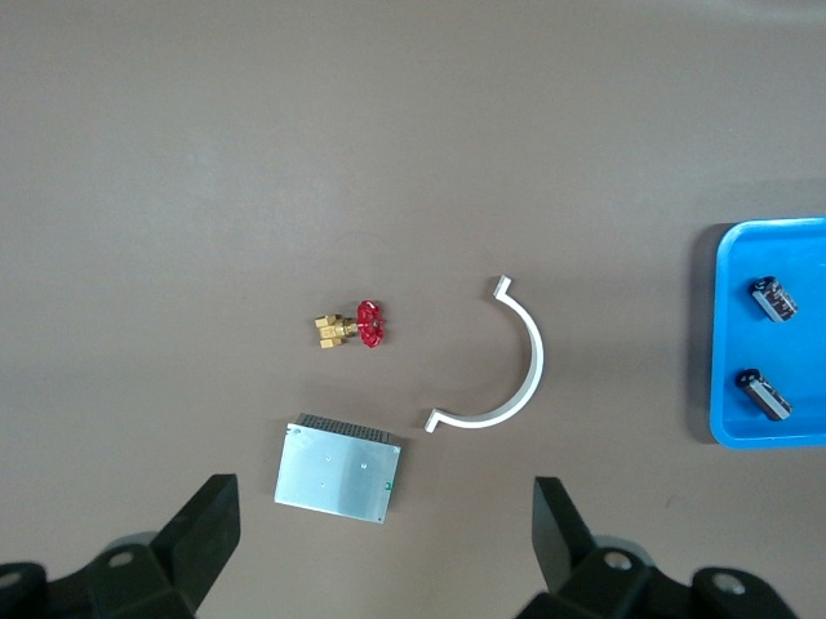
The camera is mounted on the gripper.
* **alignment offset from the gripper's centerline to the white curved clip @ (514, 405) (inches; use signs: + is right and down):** [5, 3]
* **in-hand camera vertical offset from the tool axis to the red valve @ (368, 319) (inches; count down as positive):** -1
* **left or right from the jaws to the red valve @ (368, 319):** left
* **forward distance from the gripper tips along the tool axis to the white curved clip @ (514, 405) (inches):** 16
